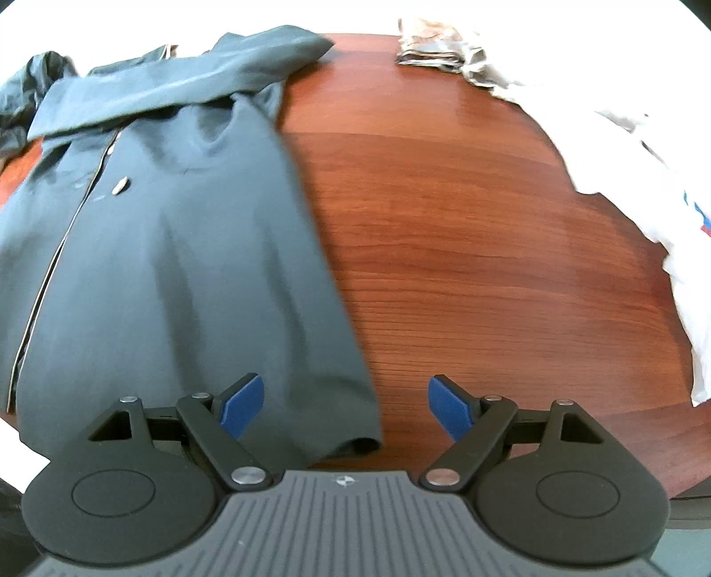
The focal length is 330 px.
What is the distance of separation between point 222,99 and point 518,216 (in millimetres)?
336

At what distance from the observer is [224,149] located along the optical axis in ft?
0.88

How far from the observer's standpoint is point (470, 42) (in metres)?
0.39

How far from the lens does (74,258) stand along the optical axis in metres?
0.25

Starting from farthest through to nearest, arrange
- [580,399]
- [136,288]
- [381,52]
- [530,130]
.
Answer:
[381,52]
[530,130]
[136,288]
[580,399]

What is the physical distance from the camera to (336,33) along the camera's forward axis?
45.5 centimetres

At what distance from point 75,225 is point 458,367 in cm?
39.3

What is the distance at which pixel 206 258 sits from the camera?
0.768 ft

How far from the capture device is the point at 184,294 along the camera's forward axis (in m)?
0.22

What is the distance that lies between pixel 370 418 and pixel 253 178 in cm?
20.8

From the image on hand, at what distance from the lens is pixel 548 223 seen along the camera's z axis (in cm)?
26.0

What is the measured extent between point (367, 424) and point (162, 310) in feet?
0.53

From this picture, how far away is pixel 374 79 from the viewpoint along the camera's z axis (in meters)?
0.36

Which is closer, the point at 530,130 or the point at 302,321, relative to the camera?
the point at 302,321

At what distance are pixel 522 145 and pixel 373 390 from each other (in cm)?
31.8

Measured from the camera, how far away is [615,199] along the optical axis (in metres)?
0.22

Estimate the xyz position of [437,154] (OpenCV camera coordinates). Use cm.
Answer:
(9.2, -14.5, 29.5)

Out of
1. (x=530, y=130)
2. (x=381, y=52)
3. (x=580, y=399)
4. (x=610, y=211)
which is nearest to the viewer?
(x=580, y=399)

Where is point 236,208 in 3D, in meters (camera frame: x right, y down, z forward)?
(-0.086, -0.074, 0.249)

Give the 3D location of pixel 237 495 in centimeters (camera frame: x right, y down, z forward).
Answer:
(-1.9, 3.5, 5.1)

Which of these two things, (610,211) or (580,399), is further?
(610,211)

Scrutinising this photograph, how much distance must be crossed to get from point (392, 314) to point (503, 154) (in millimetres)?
228

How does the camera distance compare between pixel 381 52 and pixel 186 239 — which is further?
pixel 381 52
